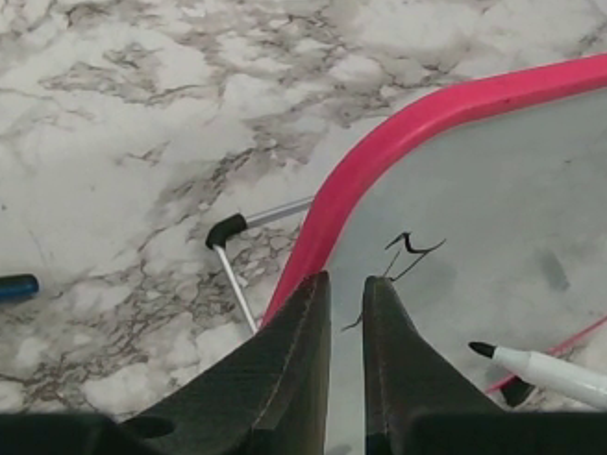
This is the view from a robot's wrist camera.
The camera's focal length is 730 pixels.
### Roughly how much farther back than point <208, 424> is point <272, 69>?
My estimate is 40.1 centimeters.

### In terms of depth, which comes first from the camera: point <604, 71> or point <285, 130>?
Looks like point <604, 71>.

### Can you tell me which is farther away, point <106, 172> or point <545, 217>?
Point <106, 172> is farther.

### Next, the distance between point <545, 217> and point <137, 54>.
It comes to 30.2 centimeters.

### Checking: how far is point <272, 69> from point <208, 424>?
I get 42.0 centimeters.

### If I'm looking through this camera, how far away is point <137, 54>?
That's 44.1 centimeters.

